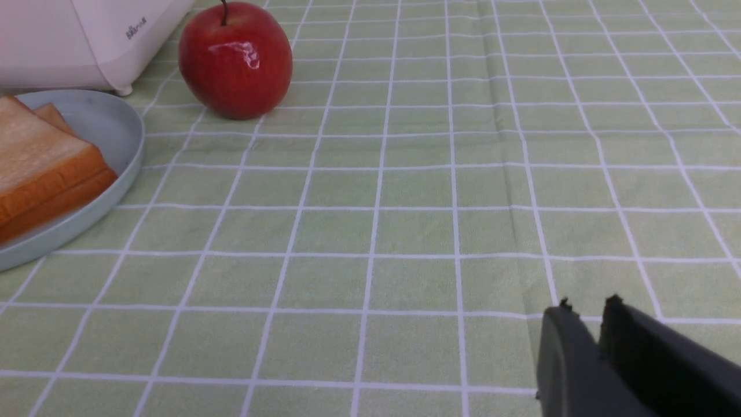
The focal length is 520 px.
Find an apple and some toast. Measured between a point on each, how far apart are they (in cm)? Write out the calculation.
Apple: pixel (235, 57), depth ~ 35.8 cm
Toast: pixel (58, 174), depth ~ 31.3 cm
Offset in the image plane ~ 12.4 cm
Depth offset = 35.8 - 31.3 = 4.5 cm
Distance = sqrt(offset in the image plane**2 + depth offset**2) = sqrt(12.4**2 + 4.5**2) = 13.2 cm
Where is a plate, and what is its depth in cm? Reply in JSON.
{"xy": [104, 120], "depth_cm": 40.3}
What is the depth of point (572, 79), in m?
0.42
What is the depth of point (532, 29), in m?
0.49
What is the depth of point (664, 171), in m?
0.33
